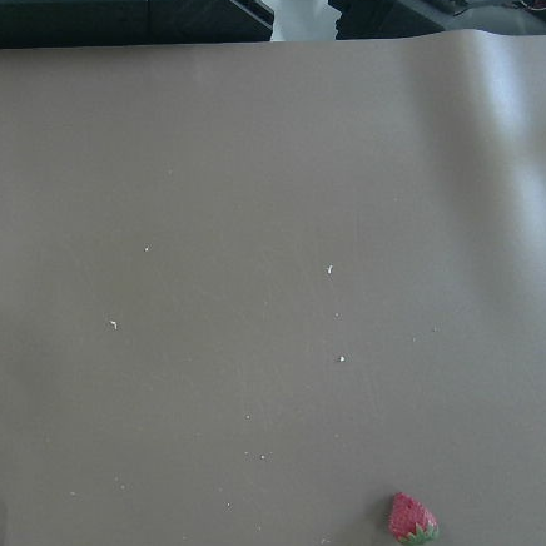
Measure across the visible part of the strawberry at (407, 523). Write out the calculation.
True span ~ 3.0 cm
Endpoints: (394, 537), (424, 507)
Apparent span = sqrt((424 - 394)**2 + (537 - 507)**2) = 42 px
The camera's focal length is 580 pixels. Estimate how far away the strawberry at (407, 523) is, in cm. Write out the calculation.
Distance from the camera = focal length * true span / apparent span = 580 * 3.0 / 42 = 41.4 cm
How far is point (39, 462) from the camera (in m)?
0.416
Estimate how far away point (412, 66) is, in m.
0.511
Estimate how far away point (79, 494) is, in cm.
41.5
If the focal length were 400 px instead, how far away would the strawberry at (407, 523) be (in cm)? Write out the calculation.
Distance from the camera = focal length * true span / apparent span = 400 * 3.0 / 42 = 28.6 cm
